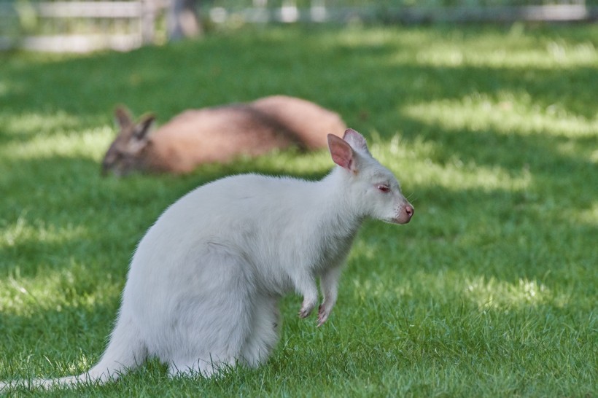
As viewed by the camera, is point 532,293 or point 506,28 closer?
point 532,293

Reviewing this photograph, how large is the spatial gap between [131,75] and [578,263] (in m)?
13.0

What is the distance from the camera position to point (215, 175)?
14906 mm

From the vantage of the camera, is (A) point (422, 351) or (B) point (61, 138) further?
(B) point (61, 138)

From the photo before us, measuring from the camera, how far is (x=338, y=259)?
289 inches

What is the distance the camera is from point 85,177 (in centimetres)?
1496

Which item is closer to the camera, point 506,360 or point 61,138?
point 506,360

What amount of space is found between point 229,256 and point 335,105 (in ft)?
36.5

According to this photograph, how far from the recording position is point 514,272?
32.7ft

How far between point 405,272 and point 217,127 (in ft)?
20.3

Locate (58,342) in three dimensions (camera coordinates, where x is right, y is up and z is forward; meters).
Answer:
(-1.17, -0.70, 8.57)

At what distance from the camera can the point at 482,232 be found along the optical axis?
1159 cm

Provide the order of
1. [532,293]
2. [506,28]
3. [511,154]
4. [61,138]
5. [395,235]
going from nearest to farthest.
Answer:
[532,293], [395,235], [511,154], [61,138], [506,28]

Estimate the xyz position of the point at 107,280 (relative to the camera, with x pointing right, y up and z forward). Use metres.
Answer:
(-1.12, -0.47, 10.22)

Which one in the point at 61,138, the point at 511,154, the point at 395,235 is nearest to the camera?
the point at 395,235

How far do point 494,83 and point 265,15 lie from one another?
13516 mm

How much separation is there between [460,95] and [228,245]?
10.7m

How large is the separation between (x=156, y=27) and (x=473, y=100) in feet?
61.6

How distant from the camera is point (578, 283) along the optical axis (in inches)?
374

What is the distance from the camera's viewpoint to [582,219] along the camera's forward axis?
1188 centimetres

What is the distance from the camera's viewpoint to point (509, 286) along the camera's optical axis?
367 inches

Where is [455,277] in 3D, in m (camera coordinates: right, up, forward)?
(0.87, -0.44, 9.79)

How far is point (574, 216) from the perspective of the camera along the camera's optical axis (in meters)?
12.0
